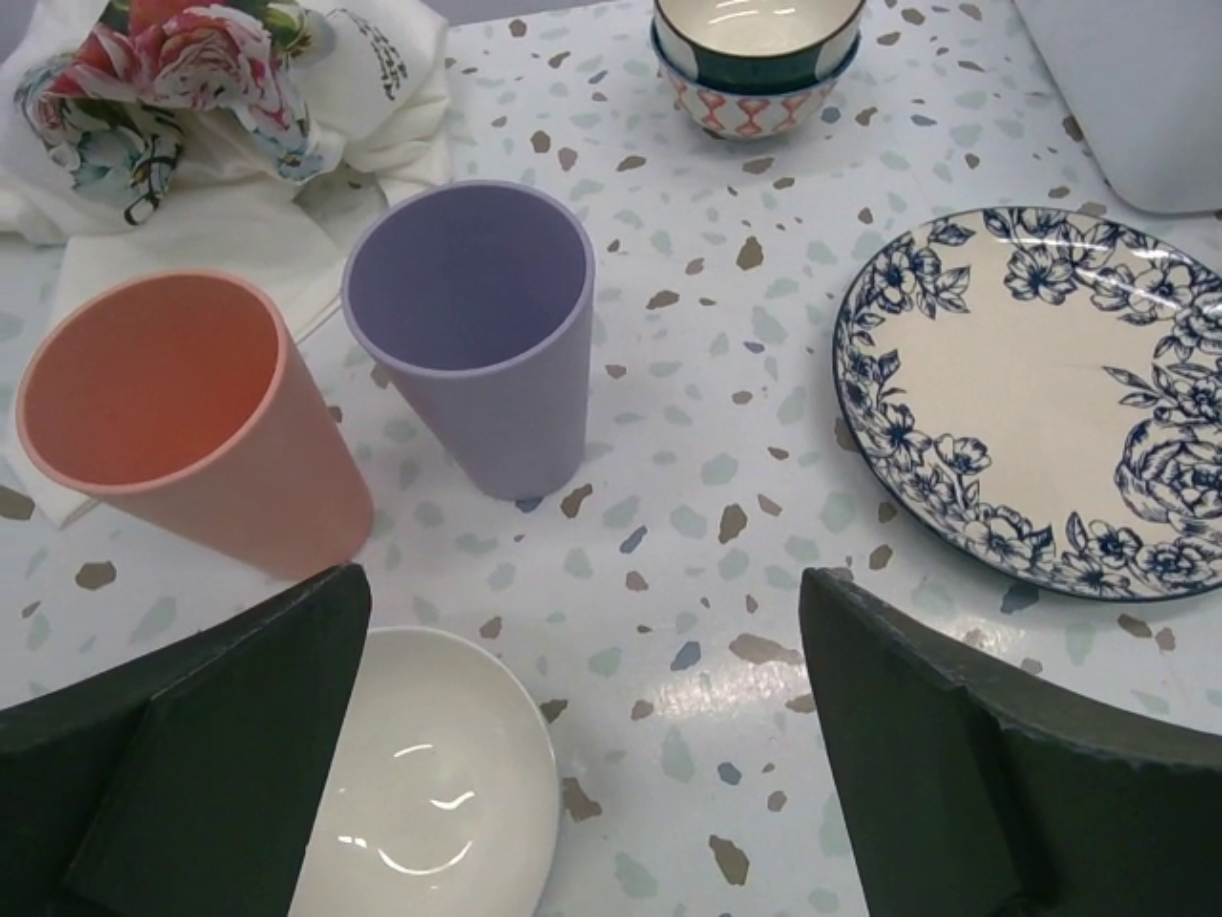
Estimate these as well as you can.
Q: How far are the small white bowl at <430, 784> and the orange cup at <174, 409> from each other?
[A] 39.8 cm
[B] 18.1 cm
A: B
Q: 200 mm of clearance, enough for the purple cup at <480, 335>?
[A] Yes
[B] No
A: A
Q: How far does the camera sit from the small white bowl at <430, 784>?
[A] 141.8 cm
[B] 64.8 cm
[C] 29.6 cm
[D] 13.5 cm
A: C
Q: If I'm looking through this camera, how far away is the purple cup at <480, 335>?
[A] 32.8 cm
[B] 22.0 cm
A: A
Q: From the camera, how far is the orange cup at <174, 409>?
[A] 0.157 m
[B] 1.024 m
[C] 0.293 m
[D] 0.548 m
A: C
